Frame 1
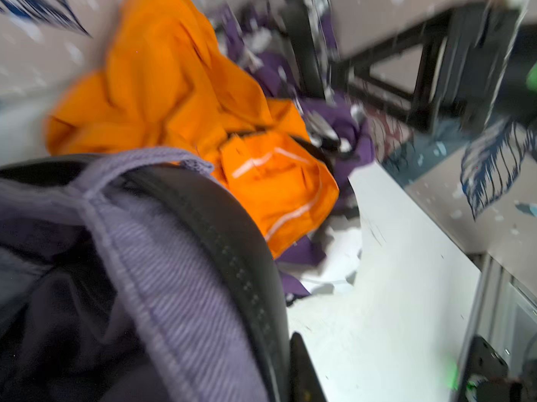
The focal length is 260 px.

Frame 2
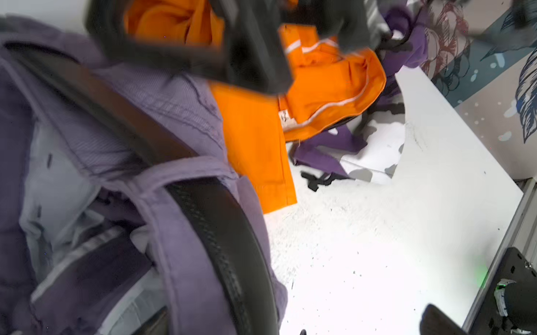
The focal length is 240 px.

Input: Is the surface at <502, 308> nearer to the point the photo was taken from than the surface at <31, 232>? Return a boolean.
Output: False
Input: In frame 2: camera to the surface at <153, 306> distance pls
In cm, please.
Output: Approximately 19.8 cm.
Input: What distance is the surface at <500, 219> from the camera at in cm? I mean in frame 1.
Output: Looks like 52.8 cm.
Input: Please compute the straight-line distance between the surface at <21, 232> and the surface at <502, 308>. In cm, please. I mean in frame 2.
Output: Somewhere around 56.4 cm.
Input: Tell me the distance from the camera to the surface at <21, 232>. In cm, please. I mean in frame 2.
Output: The surface at <21, 232> sits about 20.7 cm away.
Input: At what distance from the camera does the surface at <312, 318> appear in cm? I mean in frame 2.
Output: Approximately 27.5 cm.
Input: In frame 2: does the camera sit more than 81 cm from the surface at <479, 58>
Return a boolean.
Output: False
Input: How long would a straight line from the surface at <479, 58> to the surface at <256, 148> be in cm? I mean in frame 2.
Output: About 52.7 cm.
